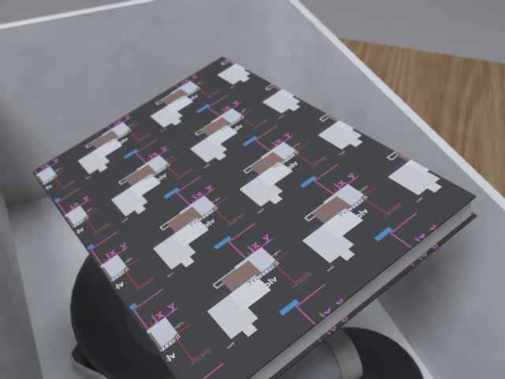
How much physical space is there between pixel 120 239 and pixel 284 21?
251 mm

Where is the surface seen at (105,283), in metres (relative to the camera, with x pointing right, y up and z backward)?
(-0.108, -0.069, -0.450)

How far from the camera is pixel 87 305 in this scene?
432 millimetres

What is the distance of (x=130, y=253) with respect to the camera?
0.32m

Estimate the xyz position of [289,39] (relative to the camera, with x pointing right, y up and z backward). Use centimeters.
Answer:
(3.0, 12.1, -49.1)

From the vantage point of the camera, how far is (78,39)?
1.524 feet

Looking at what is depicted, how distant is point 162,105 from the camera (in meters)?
0.41

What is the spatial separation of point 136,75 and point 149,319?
27.8 cm

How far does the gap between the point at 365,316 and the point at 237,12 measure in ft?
0.87

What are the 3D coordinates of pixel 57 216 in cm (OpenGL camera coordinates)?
(-17.0, -2.4, -53.3)

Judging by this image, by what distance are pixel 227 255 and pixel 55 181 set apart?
14.6 centimetres

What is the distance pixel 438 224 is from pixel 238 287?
9.4 centimetres

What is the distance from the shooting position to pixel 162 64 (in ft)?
1.67

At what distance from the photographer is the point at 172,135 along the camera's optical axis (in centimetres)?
38.4

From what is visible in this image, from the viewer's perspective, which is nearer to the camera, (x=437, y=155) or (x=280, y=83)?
(x=437, y=155)

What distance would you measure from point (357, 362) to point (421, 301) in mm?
85

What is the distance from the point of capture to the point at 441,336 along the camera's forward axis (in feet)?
1.31

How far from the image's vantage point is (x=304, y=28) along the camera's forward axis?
463 mm

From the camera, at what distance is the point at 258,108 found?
38.0 centimetres

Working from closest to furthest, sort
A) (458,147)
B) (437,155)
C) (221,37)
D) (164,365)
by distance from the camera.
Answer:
(437,155) → (164,365) → (221,37) → (458,147)

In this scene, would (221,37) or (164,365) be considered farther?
(221,37)

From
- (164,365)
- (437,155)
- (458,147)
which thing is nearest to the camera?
(437,155)

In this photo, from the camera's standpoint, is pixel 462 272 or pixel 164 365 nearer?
pixel 462 272
